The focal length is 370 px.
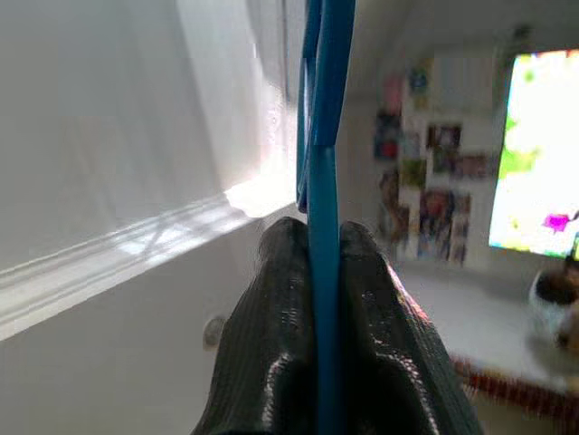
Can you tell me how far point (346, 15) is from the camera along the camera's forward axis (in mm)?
76

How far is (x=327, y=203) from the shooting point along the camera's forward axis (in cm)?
8.4

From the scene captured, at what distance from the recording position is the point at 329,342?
66mm

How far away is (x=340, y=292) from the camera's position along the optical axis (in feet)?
0.232

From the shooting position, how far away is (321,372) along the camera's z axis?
0.209ft

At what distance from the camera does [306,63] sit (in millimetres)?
130

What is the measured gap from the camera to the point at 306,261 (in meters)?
0.074

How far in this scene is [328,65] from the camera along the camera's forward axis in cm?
8.1

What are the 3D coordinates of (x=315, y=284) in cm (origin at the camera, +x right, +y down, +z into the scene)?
(0.5, 1.4, 7.2)

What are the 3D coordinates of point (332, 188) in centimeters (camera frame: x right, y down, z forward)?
(1.0, -0.6, 8.7)

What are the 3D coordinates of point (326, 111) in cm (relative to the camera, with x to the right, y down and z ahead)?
(0.9, -2.4, 8.5)

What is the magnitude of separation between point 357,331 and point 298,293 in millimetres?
12

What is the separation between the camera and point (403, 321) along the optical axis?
6.1cm
